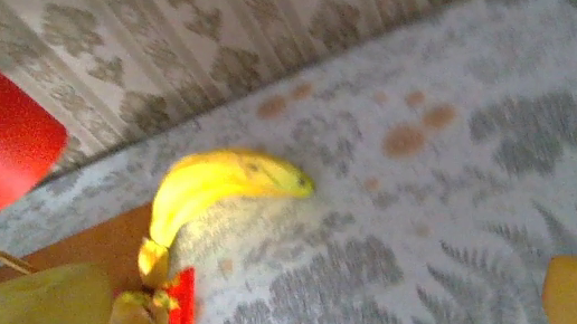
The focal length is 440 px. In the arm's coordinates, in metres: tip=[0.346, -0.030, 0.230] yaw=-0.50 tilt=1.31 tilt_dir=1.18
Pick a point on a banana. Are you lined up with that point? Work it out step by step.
Banana: at (224, 188)
Spot straight below the gripper: below the image
Offset right in the image ≈ -0.174 m
Offset up in the image ≈ 0.216 m
Image right, in the arm's axes = (cos(yaw), sin(yaw)) = (cos(-0.50), sin(-0.50)) = (0.878, -0.479)
Image up, in the arm's axes = (-sin(yaw), cos(yaw)) = (0.479, 0.878)
Move = offset right × image right + offset up × image up = -0.174 × (0.878, -0.479) + 0.216 × (0.479, 0.878) = (-0.049, 0.273) m
Goal = tip + move = (0.346, -0.030) + (-0.049, 0.273) = (0.297, 0.243) m
Length of the move = √((-0.049)² + 0.273²) = 0.277 m
Lined up (within 0.02 m)? 0.277 ≥ 0.02, so no
